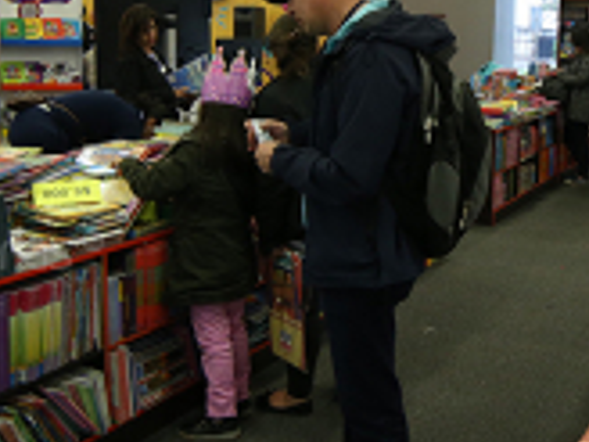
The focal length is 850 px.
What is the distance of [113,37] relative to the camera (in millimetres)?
5529

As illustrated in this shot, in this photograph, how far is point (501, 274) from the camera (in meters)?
5.27

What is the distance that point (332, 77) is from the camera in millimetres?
2124

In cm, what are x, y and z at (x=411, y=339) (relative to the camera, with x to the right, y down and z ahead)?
(61, 57, 428)

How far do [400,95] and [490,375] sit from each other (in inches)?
86.3

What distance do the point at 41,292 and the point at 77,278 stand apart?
0.52 feet

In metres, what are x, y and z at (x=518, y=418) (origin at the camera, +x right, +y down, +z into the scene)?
(0.92, 0.77, 3.41)

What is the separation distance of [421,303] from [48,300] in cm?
243

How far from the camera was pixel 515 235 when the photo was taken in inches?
244

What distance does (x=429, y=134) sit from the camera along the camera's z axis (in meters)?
2.06

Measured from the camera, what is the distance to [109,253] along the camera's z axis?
10.2 ft

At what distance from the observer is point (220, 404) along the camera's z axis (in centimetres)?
332

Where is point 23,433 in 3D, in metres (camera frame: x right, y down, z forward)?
(-0.84, 0.65, 2.90)

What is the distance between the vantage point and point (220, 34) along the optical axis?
12.0 m

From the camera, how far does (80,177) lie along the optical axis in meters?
3.08

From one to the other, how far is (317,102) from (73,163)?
1419mm
